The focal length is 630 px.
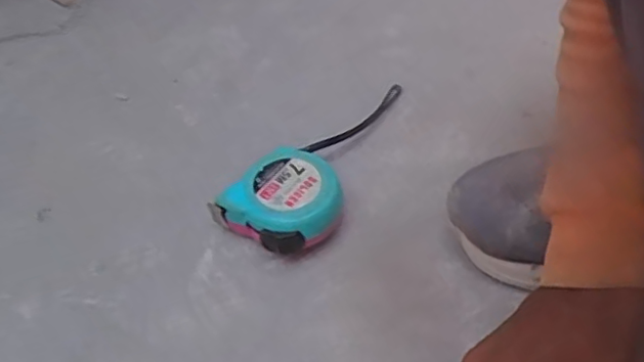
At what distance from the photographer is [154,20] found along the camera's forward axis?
655 mm

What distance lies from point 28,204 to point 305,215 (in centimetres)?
23.0

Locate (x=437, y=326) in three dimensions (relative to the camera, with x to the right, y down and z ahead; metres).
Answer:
(0.083, 0.105, 0.444)

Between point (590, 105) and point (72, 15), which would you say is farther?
point (72, 15)

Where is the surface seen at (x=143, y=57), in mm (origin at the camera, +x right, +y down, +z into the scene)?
(-169, -117, 622)

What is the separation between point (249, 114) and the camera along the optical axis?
0.576m

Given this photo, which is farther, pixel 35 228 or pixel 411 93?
pixel 411 93

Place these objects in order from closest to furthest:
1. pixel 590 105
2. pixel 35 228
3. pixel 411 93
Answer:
1. pixel 590 105
2. pixel 35 228
3. pixel 411 93

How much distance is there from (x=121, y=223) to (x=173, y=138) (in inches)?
3.73

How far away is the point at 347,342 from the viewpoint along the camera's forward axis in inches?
17.35

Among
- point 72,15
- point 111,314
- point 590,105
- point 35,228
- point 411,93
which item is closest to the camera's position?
point 590,105

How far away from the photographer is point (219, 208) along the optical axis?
1.553ft

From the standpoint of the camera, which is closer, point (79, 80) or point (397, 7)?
point (79, 80)

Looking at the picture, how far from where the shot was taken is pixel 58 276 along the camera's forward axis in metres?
0.473

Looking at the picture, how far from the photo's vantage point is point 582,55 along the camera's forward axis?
1.189 ft

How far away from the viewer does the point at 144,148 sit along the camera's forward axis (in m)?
0.552

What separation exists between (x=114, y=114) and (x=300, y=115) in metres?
0.165

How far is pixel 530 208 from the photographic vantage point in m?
0.435

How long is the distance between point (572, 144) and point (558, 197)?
0.103ft

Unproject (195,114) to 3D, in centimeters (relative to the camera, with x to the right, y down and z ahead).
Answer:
(-11.3, -5.9, 57.8)

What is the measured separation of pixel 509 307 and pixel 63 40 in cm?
49.2

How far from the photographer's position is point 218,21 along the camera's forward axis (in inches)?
25.89

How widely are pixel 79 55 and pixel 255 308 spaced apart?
32.7 cm
